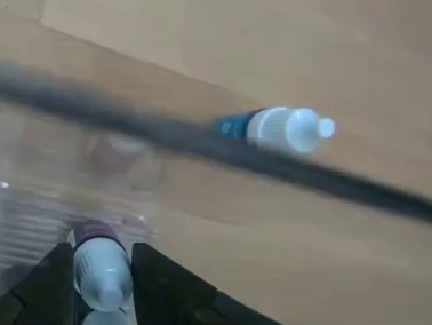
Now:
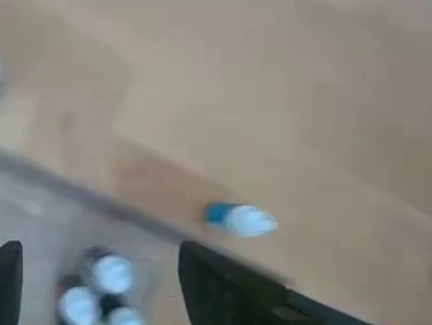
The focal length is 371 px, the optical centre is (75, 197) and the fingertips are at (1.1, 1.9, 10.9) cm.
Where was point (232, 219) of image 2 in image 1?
[262, 134]
